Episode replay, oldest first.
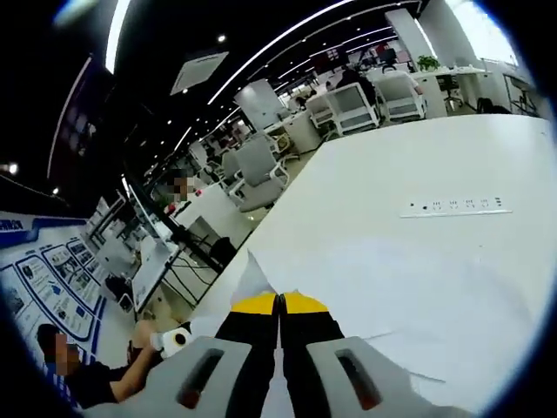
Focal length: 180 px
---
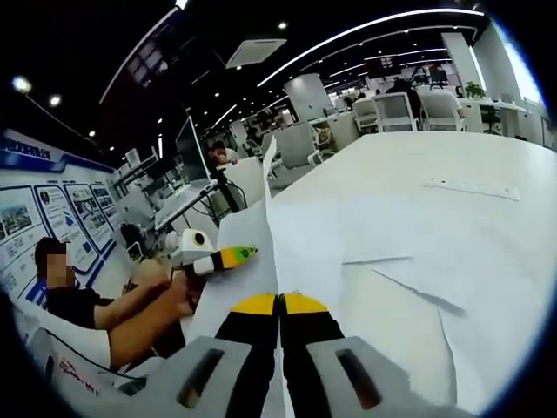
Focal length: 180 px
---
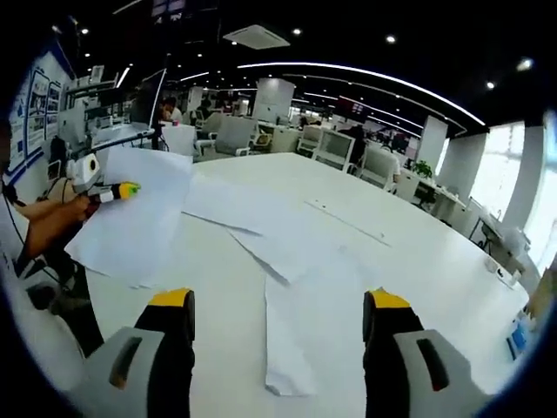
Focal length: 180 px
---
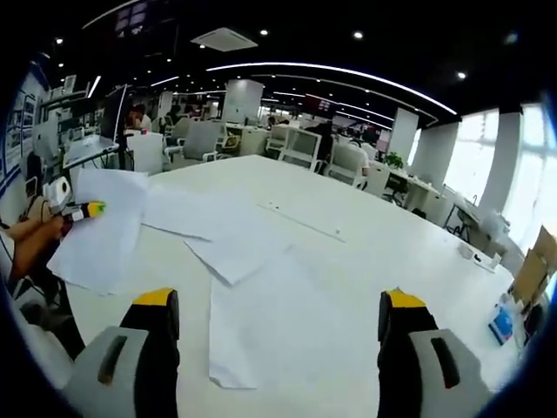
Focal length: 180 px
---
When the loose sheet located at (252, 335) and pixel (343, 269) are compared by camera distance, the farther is pixel (343, 269).
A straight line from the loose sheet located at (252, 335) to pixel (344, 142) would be 2.61 meters long.
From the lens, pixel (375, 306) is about 0.28 meters away.
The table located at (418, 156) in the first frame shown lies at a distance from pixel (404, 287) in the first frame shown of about 0.42 meters.
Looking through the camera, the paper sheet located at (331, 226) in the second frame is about 0.37 meters away.
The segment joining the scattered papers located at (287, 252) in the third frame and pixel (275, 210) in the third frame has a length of 0.16 meters.
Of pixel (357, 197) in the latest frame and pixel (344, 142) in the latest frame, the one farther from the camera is pixel (344, 142) in the latest frame.
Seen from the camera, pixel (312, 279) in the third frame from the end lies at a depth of 0.27 meters.
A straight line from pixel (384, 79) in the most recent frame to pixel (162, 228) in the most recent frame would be 4.28 meters long.
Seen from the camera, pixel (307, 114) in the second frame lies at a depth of 5.27 meters.
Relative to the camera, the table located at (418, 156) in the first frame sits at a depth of 0.42 meters.
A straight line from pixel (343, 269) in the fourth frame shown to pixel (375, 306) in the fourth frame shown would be 0.11 meters long.
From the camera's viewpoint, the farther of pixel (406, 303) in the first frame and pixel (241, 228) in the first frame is pixel (241, 228) in the first frame.
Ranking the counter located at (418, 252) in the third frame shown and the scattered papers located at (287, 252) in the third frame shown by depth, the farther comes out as the counter.
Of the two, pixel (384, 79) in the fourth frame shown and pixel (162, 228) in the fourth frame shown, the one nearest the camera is pixel (162, 228) in the fourth frame shown.
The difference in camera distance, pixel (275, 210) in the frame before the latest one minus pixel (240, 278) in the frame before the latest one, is 0.21 meters.
